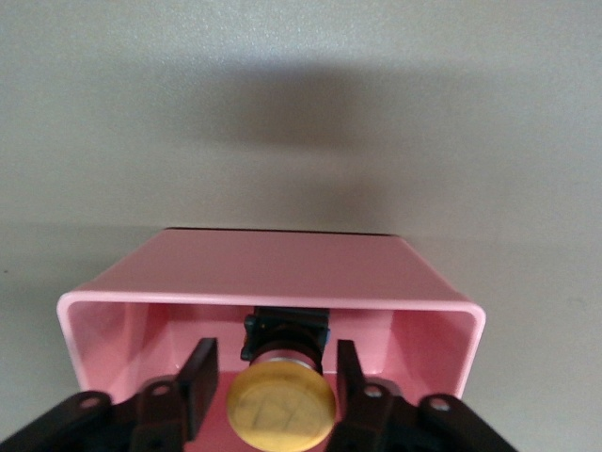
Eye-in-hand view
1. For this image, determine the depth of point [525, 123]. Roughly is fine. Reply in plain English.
Point [525, 123] lies at roughly 17 centimetres from the camera.
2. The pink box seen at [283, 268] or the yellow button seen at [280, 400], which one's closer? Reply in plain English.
Of the yellow button seen at [280, 400] and the pink box seen at [283, 268], the one in front from the camera's view is the yellow button.
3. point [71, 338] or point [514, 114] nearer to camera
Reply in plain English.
In the depth comparison of point [71, 338] and point [514, 114], the closer one is point [71, 338].
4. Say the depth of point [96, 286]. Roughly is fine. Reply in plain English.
In this image, the depth of point [96, 286] is roughly 12 centimetres.
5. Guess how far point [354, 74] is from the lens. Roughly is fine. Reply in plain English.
Seen from the camera, point [354, 74] lies at a depth of 16 centimetres.
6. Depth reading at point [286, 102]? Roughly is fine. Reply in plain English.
In this image, the depth of point [286, 102] is roughly 16 centimetres.
